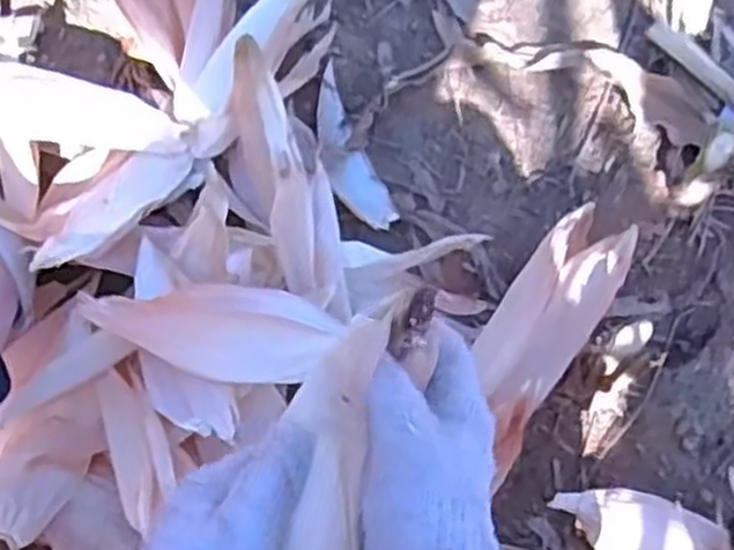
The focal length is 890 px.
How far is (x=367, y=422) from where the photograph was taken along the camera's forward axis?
0.373 metres

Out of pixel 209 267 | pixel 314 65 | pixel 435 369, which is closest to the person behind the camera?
pixel 435 369

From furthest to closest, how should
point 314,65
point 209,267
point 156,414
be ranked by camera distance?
point 314,65
point 209,267
point 156,414

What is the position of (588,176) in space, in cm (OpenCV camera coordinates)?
(20.6, -9.0, 85.5)

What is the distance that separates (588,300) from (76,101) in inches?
18.40

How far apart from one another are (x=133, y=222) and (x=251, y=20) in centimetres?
18.8

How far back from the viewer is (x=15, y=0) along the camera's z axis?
2.968ft

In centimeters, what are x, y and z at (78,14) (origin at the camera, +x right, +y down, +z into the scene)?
(-29.0, -25.8, 90.7)

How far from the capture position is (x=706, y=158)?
76.7cm

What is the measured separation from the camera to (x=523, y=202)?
84.6 centimetres

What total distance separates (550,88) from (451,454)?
1.905 feet

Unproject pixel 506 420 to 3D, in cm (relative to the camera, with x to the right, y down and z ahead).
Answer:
(11.1, 11.7, 70.6)

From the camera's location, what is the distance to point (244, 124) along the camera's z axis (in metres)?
0.742

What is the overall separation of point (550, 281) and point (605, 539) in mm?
210

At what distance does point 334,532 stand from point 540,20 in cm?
66.4

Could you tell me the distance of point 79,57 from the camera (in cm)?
88.0

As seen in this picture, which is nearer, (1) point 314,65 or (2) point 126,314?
(2) point 126,314

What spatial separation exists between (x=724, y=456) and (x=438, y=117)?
1.320 ft

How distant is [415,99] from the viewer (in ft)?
2.869

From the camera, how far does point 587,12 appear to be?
3.023 feet

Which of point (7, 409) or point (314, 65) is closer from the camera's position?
point (7, 409)

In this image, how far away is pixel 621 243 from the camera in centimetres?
74.8

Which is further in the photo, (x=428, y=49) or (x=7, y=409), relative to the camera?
(x=428, y=49)
